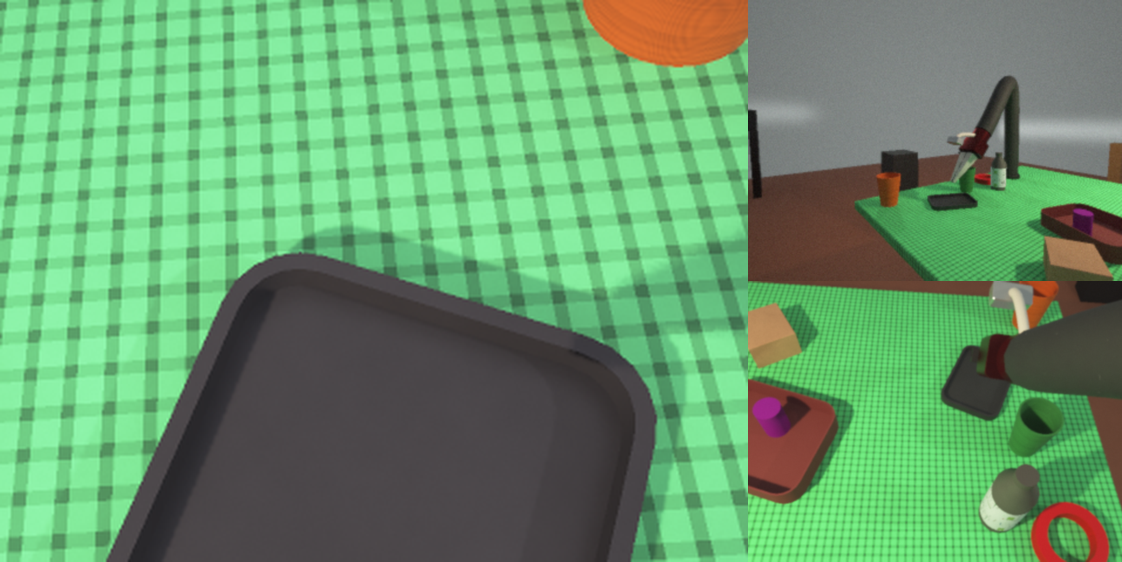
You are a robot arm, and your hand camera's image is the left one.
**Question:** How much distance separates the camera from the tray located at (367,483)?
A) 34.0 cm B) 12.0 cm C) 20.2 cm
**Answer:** C

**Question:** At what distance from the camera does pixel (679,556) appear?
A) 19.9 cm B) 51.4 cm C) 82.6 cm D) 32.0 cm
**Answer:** A

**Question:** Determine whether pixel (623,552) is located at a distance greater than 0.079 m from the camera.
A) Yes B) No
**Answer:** A

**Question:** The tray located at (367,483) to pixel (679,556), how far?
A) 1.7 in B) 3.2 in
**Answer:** B

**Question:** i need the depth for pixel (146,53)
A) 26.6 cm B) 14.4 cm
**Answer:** A

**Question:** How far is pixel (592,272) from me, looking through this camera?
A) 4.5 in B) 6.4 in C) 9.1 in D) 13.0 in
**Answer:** C

